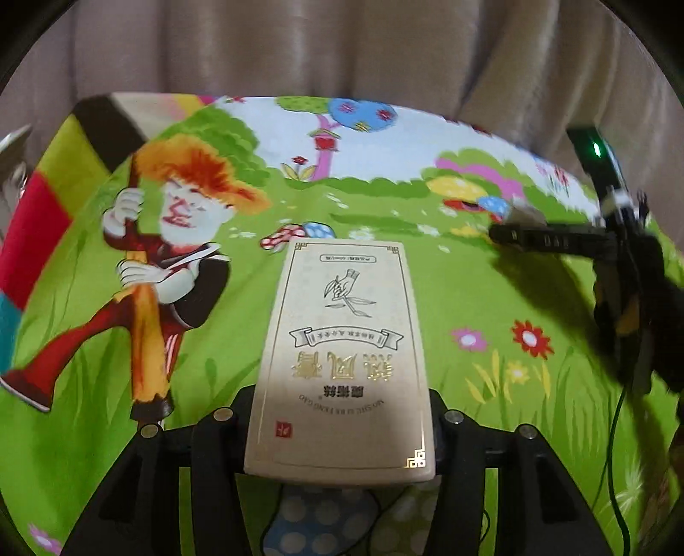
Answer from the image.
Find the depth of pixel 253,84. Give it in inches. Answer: 11.4
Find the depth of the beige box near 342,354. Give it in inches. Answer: 3.1
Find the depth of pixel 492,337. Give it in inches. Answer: 5.8
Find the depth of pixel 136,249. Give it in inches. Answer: 5.4
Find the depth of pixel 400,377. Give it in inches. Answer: 2.9
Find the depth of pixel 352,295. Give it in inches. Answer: 3.7
